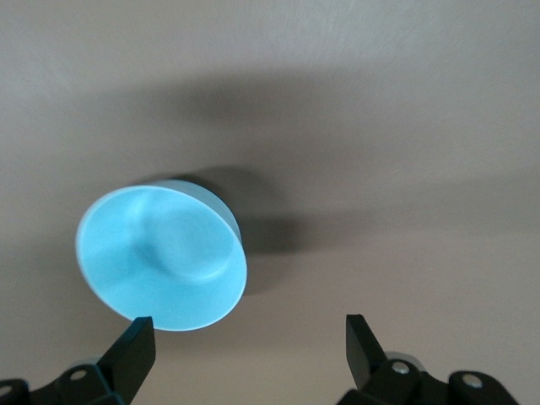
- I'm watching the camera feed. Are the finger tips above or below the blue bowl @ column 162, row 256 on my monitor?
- The finger tips appear below the blue bowl @ column 162, row 256 in the photo.
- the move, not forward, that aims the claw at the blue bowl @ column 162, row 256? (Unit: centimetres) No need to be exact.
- You'd go 8 centimeters to the left and 0 centimeters up.
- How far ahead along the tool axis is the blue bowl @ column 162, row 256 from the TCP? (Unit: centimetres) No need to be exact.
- 12 centimeters or so.
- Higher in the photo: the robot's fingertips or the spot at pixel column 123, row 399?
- In the photo, the robot's fingertips appear higher than the spot at pixel column 123, row 399.
